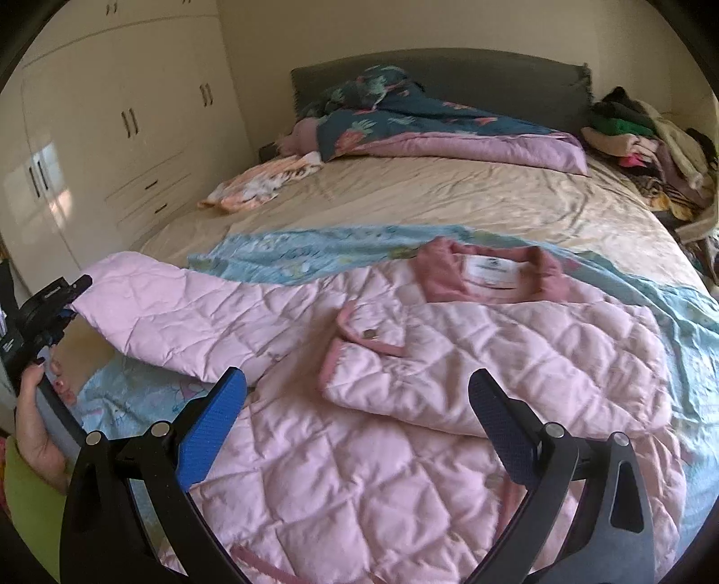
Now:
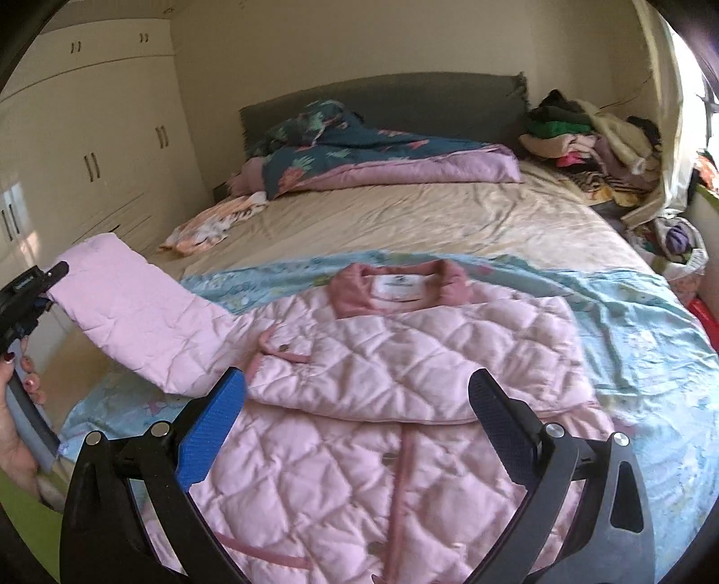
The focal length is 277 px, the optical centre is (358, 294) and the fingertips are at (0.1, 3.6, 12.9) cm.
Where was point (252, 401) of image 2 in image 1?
[329, 404]
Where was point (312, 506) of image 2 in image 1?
[404, 541]
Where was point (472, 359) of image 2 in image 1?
[581, 368]
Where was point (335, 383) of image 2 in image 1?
[440, 387]
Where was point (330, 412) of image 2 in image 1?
[433, 423]
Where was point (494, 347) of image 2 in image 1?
[601, 355]
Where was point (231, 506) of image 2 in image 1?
[294, 537]
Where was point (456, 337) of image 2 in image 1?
[565, 340]
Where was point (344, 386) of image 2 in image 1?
[453, 391]
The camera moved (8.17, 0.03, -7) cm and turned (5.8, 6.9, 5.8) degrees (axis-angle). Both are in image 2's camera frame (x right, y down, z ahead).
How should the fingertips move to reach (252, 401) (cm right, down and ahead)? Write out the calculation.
Same point in image 1: (329, 404)
Lens distortion: too large to triangulate
Depth by eye: about 31.9 cm
Right of the camera: about -13.6 cm
Down from the camera: about 13.8 cm
Offset = (right, down, depth) - fingertips = (-13.6, 13.8, 31.9) - (0.1, 3.6, 12.9) = (-13.7, 10.2, 19.0) cm
Between the fingers? no
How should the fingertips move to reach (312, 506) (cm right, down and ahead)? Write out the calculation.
Same point in image 1: (404, 541)
Lens distortion: too large to triangulate
Depth by eye: about 20.2 cm
Right of the camera: about -4.3 cm
Down from the camera: about 20.1 cm
Offset = (right, down, depth) - fingertips = (-4.3, 20.1, 20.2) - (0.1, 3.6, 12.9) = (-4.4, 16.5, 7.3) cm
Between the fingers? no
